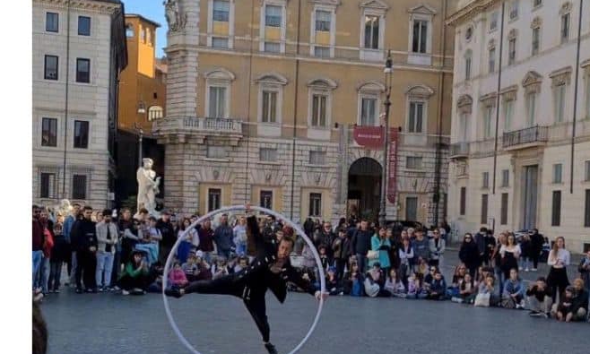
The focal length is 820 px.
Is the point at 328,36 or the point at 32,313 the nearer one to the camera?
the point at 32,313

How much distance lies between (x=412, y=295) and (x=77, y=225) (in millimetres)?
6015

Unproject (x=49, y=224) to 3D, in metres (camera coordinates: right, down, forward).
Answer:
(-3.78, 0.74, 12.89)

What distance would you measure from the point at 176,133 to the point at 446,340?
8.32m

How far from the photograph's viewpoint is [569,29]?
47.1 ft

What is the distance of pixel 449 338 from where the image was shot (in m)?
9.88

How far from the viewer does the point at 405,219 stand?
16.2 m

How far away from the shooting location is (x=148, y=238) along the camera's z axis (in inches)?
540

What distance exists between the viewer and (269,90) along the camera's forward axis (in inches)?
634

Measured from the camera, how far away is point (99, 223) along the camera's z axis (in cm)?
1357

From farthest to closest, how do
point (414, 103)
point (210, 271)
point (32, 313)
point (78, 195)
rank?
point (78, 195)
point (414, 103)
point (210, 271)
point (32, 313)

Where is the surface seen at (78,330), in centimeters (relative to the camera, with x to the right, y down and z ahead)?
(-246, 175, 945)

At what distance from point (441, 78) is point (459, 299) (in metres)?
4.73

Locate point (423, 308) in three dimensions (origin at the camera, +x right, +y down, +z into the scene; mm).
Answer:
(2094, 2147, 13240)

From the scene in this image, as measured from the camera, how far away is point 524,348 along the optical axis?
9194 mm

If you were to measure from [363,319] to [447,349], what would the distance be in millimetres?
2681

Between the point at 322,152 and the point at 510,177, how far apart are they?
3.50 m

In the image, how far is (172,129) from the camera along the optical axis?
16320mm

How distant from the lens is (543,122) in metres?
13.8

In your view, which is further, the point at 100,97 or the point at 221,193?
the point at 100,97

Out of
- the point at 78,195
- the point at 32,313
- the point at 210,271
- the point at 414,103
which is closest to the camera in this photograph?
the point at 32,313

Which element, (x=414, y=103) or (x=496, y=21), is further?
(x=414, y=103)

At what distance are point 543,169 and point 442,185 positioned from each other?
308 cm
